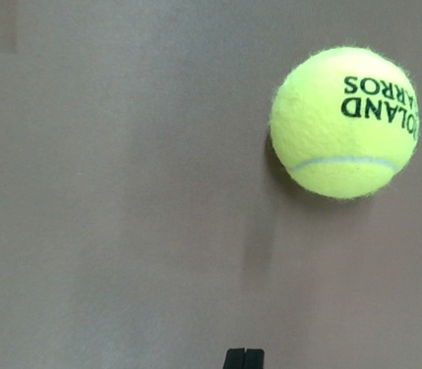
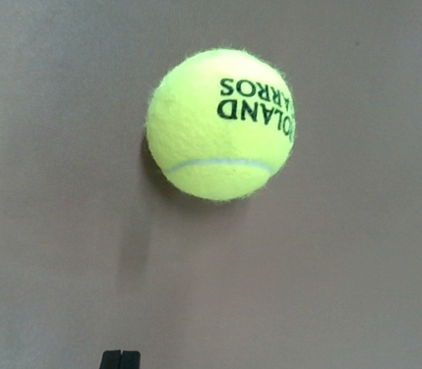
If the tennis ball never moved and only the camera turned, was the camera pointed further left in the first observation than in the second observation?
yes

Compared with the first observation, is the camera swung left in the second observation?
no

